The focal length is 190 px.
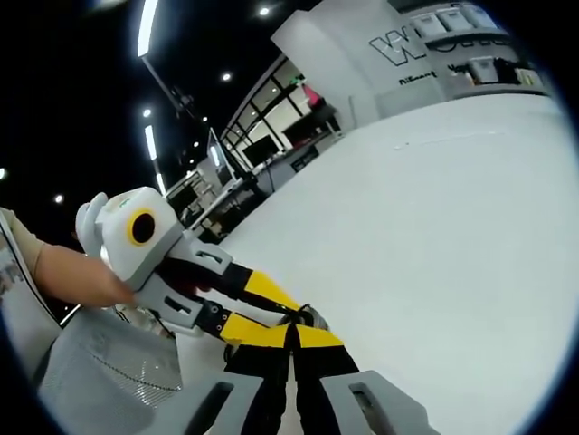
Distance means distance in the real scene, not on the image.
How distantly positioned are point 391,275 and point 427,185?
0.492ft

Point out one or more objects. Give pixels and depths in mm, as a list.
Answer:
- wheel [314,317]: 134 mm

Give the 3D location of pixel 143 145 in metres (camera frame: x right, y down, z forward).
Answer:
(-2.545, -1.453, 2.308)

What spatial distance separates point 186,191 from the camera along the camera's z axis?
304.0cm

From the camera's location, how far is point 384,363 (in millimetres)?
90

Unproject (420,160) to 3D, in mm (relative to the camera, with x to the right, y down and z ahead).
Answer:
(226, -122, 266)

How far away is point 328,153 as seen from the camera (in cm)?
76.9

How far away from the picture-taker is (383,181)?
28.8cm

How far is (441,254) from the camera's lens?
12.4cm

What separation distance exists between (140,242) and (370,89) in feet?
7.448

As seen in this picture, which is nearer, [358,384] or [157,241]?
[358,384]

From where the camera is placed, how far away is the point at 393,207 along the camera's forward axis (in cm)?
21.7

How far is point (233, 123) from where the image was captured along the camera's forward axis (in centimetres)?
393.5

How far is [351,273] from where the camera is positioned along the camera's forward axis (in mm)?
177

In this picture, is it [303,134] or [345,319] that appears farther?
[303,134]

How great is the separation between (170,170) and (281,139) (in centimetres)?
272.8

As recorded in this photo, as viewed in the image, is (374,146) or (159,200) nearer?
(159,200)

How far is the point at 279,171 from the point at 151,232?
2.011m
